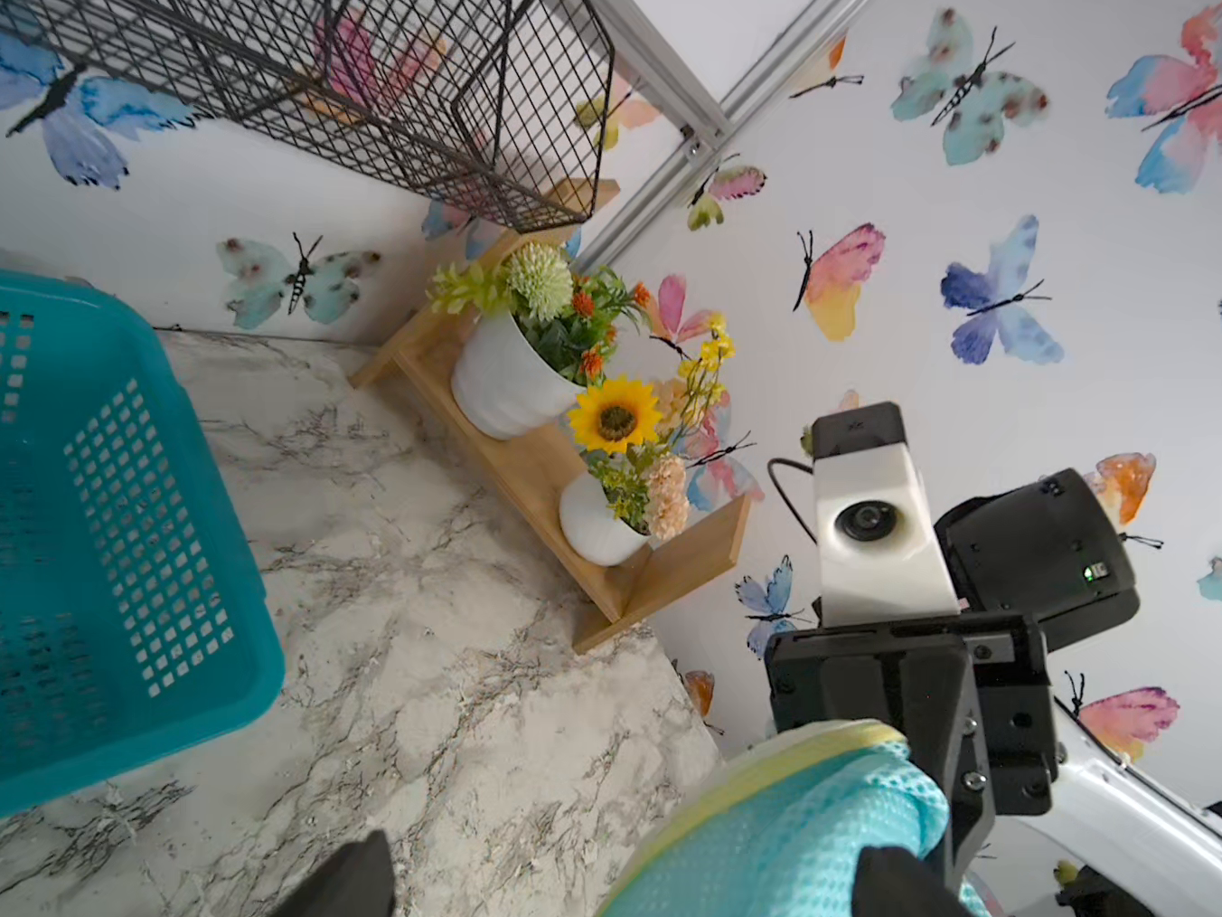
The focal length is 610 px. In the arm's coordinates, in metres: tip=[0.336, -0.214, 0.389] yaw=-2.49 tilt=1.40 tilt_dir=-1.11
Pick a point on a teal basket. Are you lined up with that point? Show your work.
Teal basket: pixel (7, 617)
Going straight down, the gripper lands: below the picture
Error right in the picture ≈ -0.127 m
Error up in the picture ≈ 0.190 m
Picture right, in the arm's axes = (cos(yaw), sin(yaw)) = (cos(-2.49), sin(-2.49)) = (-0.795, -0.606)
Picture up, in the arm's axes = (-sin(yaw), cos(yaw)) = (0.606, -0.795)
Move = error right × picture right + error up × picture up = -0.127 × (-0.795, -0.606) + 0.190 × (0.606, -0.795) = (0.216, -0.074) m
New position = tip + move = (0.336, -0.214) + (0.216, -0.074) = (0.552, -0.288) m
Distance to move = √(0.216² + (-0.074)²) = 0.228 m
Lined up (within 0.02 m)? 0.228 ≥ 0.02, so no
